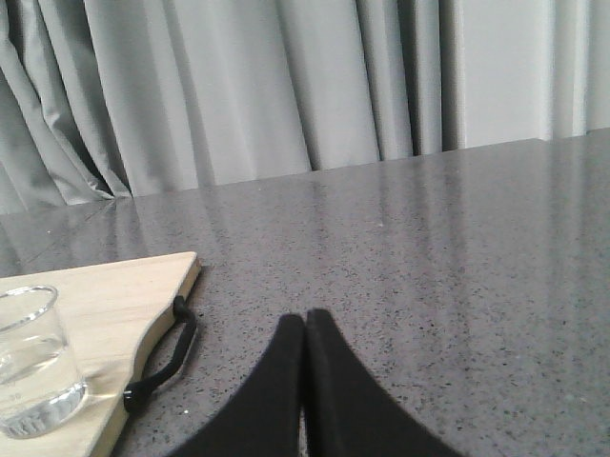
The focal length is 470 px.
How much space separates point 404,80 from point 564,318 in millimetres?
500

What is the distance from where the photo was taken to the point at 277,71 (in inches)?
27.41

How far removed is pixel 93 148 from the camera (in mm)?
717

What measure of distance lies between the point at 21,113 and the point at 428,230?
0.649 meters

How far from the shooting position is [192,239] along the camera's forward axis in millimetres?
522

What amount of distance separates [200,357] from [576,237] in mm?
309

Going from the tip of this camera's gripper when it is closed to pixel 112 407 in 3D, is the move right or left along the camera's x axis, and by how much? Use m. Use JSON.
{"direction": "left", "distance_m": 0.102}

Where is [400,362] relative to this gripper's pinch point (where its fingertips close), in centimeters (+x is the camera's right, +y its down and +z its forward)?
(5.2, 5.1, 15.1)

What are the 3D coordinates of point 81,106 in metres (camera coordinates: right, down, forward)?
(-0.335, -0.166, 0.694)

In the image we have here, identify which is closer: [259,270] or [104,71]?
[259,270]

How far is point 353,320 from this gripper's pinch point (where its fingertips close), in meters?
0.205

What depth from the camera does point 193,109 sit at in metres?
0.748

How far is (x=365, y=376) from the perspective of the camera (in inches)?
3.27

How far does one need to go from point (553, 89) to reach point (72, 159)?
72.5cm

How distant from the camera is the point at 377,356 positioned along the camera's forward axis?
0.276 meters

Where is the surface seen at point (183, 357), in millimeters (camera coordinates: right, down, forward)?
(-78, 87, 293)

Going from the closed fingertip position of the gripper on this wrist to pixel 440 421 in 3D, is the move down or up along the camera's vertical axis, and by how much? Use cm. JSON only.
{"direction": "down", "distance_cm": 6.5}

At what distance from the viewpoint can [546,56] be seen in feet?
2.207

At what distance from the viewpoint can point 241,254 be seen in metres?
0.458

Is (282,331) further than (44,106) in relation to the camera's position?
No

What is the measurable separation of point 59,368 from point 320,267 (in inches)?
8.52

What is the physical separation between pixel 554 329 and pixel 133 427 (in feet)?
0.799

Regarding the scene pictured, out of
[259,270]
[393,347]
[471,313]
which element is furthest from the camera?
[259,270]

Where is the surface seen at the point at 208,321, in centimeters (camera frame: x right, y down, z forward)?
(-7.4, 7.6, 34.7)

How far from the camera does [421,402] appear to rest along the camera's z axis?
0.237 meters

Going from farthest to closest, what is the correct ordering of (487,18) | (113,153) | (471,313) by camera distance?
(113,153) > (487,18) > (471,313)

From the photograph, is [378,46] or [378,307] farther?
[378,46]
